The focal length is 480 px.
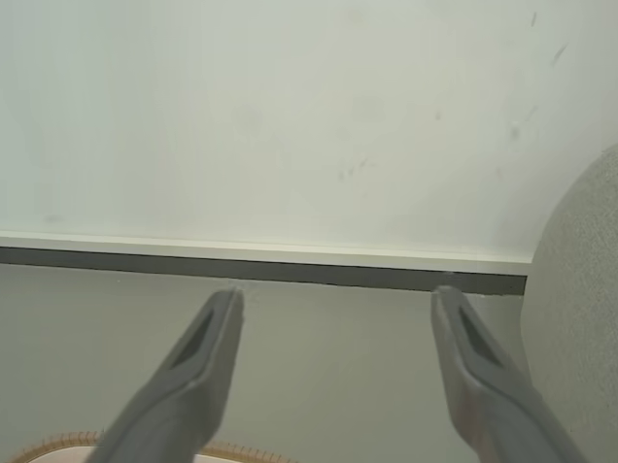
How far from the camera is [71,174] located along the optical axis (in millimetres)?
711

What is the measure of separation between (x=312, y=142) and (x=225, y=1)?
173mm

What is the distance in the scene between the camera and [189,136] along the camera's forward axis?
63.6 cm

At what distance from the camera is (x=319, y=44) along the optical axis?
53.8 centimetres

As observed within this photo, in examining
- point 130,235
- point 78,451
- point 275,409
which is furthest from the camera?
point 130,235

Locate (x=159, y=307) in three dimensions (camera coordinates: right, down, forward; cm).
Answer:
(-22.1, 11.4, 71.8)

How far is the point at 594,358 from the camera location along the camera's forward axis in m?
0.306

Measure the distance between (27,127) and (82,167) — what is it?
3.20 inches

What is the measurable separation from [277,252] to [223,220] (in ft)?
0.288

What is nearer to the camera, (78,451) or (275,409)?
(78,451)

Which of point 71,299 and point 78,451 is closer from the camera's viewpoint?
point 78,451

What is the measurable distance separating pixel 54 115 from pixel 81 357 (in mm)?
322

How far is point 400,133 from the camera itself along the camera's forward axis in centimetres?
56.8

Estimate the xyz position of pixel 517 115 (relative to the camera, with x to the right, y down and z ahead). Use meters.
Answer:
(0.233, -0.130, 0.525)

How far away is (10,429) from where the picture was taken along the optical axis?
563mm

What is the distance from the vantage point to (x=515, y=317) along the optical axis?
1.984 feet

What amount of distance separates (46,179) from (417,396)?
0.603 metres

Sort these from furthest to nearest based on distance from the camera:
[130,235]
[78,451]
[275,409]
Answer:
1. [130,235]
2. [275,409]
3. [78,451]

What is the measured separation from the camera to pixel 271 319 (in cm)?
67.5

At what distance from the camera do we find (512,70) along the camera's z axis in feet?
1.651

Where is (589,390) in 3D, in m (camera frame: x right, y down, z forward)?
(0.197, 0.111, 0.304)

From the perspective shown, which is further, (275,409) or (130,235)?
(130,235)

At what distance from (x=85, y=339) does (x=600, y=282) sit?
0.644 meters
